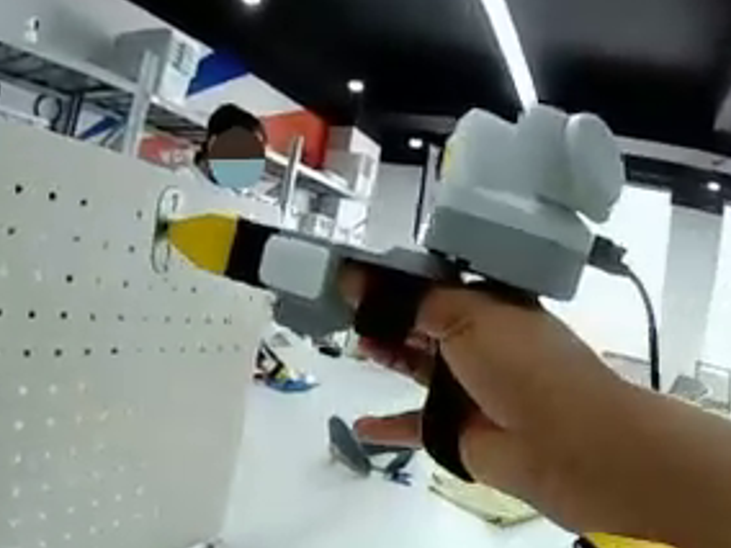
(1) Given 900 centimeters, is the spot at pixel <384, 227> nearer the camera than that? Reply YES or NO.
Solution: YES
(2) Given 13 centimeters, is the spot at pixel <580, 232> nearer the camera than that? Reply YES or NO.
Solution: NO
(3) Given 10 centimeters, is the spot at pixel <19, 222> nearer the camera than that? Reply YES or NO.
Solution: NO
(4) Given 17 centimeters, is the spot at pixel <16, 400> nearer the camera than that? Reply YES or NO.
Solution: NO
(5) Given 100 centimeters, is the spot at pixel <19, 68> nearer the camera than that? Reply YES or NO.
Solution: NO
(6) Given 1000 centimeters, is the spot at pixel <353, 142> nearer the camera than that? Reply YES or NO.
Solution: YES
